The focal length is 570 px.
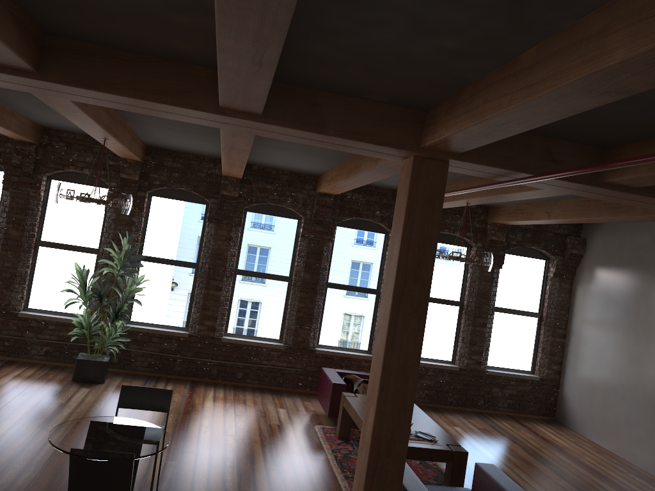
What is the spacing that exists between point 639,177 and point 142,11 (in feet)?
11.3

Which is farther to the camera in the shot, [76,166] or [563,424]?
[563,424]

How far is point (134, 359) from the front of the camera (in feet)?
27.7

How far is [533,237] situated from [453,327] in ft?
6.68

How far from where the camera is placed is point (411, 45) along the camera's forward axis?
2.92 meters

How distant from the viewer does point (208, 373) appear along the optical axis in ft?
28.3

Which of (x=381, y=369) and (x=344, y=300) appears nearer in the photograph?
(x=381, y=369)

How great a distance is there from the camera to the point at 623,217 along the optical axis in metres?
6.21

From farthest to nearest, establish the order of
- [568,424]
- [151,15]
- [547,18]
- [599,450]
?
[568,424]
[599,450]
[151,15]
[547,18]

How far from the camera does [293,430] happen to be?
7001 mm

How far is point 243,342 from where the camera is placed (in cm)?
873

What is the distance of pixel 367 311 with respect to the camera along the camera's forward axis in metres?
9.27

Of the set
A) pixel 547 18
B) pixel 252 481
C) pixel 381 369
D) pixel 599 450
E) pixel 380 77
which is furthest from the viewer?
pixel 599 450

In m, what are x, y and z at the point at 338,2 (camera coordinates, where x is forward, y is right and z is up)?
(2.56, 0.05, 0.98)

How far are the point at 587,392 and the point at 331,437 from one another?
456 cm

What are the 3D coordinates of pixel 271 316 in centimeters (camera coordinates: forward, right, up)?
(900, -89, -155)

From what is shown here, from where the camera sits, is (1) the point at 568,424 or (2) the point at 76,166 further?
(1) the point at 568,424

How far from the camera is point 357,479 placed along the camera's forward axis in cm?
433

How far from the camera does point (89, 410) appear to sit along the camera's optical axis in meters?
6.57

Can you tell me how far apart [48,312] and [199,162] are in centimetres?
315

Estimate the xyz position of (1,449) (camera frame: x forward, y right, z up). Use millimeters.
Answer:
(5202, -2992, -2116)

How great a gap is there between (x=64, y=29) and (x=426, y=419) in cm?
527

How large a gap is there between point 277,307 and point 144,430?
530 centimetres
